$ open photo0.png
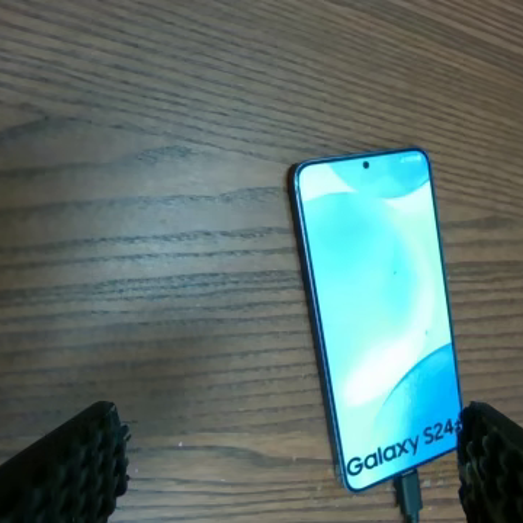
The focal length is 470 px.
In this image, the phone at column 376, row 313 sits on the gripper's right.
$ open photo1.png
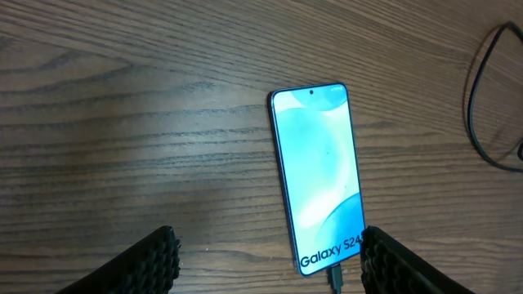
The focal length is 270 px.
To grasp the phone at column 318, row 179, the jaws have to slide right.
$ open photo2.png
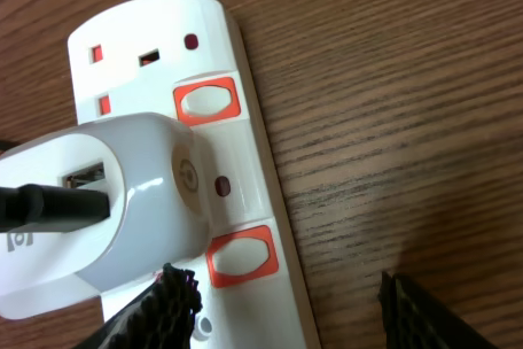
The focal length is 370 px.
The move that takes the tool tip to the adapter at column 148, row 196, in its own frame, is 37 mm to the left, 23 mm up and 8 mm forward.
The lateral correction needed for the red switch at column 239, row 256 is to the left.
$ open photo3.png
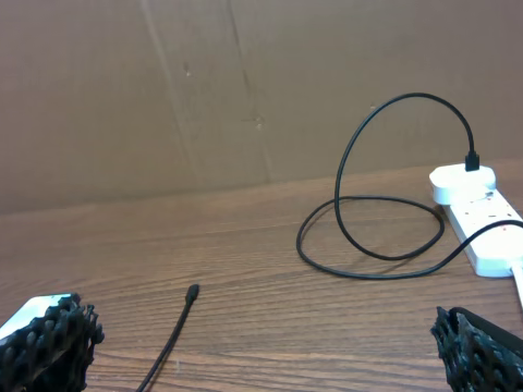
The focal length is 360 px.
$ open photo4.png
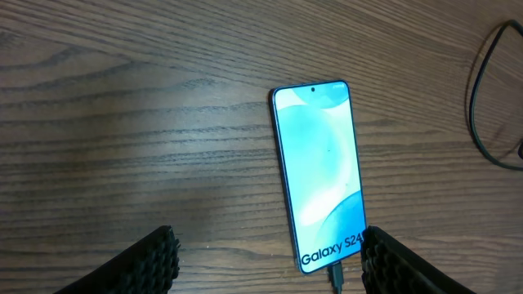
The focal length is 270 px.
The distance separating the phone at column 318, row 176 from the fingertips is 140 mm.
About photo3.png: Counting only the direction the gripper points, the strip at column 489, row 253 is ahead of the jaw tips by 210 mm.
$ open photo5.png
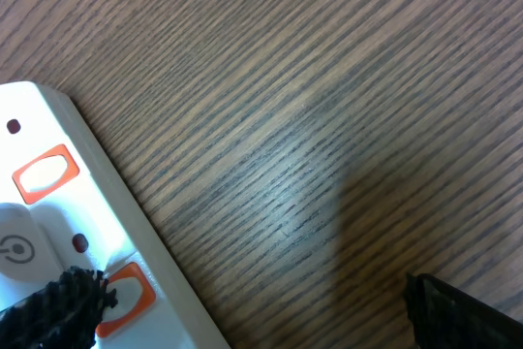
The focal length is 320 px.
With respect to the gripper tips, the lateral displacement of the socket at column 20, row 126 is 93 mm to the left.
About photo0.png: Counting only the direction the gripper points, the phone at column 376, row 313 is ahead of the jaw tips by 123 mm.
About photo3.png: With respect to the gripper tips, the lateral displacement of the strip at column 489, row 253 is 205 mm to the right.
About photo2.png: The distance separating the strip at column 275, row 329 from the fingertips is 28 mm.
